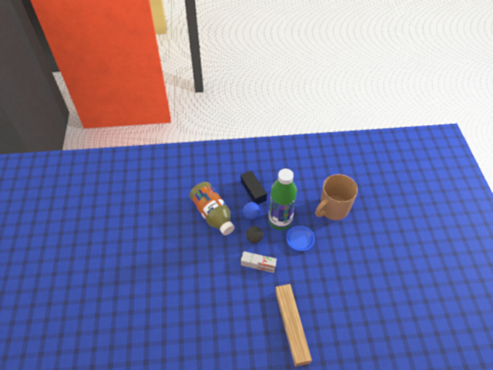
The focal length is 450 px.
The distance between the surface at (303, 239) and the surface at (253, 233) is 121 mm.
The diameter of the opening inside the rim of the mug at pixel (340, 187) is 75 mm.
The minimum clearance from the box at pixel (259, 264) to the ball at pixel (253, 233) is 29 mm.
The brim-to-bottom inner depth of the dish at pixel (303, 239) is 9 mm.
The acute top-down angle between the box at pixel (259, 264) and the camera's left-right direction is 14°.
